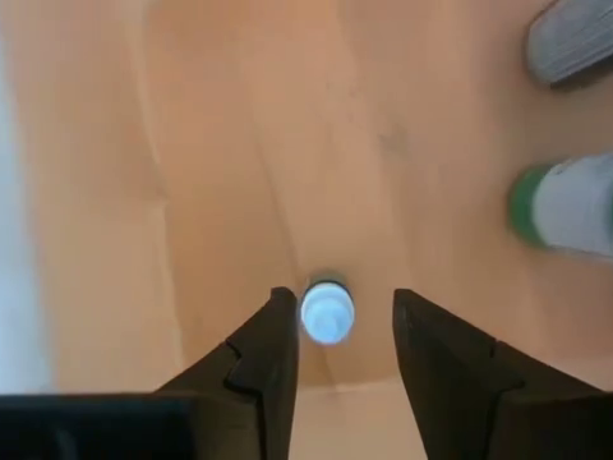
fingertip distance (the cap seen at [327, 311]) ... 0.2 in.
